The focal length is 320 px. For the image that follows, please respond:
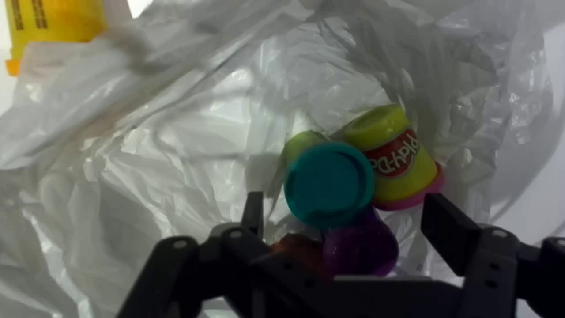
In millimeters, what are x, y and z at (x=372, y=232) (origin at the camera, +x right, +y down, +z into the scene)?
(51, 41, 187)

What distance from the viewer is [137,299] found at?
86 millimetres

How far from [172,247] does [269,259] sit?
34mm

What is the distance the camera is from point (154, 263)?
0.10m

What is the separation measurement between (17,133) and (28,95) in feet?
0.05

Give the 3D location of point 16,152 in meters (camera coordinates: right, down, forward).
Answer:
(-0.096, -0.003, 0.117)

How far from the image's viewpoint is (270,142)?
21.5 cm

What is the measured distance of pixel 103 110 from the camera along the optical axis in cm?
12.6

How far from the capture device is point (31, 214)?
150 mm

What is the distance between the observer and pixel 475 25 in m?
0.15

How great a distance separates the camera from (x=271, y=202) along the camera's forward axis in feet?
0.75

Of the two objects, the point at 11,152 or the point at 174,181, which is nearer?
the point at 11,152

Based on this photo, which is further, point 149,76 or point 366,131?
point 366,131

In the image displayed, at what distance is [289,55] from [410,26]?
0.226 feet

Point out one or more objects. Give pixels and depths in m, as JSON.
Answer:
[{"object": "pink-lidded yellow can", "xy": [397, 164], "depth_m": 0.193}]

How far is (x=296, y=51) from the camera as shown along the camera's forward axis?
195 mm

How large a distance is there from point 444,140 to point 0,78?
265 mm
